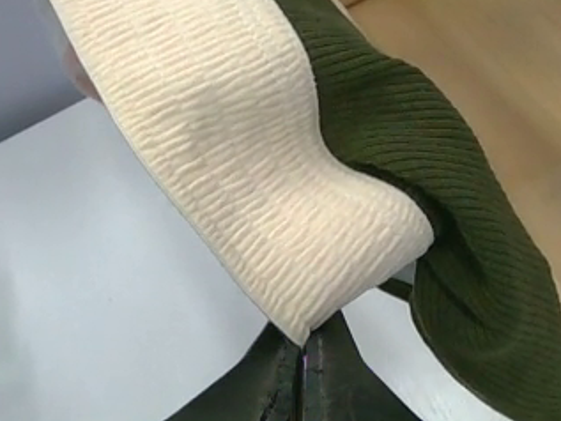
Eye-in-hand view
Input: Check which of point (390, 69) and point (489, 2) is farther from the camera.
1) point (489, 2)
2) point (390, 69)
Output: 1
Input: how much deeper in the frame is point (64, 262) than point (487, 264)
1) 1391 millimeters
2) 809 millimeters
3) 2394 millimeters
4) 470 millimeters
Output: 4
Input: Work out how far point (195, 68) is from the camera's viewpoint.
1) 64 millimeters
2) 33 millimeters
3) 124 millimeters
4) 17 millimeters
Output: 3
Input: Point (484, 108) or point (338, 133): which one is farther away from the camera?
1) point (338, 133)
2) point (484, 108)
Output: 2
Input: What distance separates point (338, 133) from point (487, 264)?
1) 39 millimeters
2) 26 millimeters
Output: 1
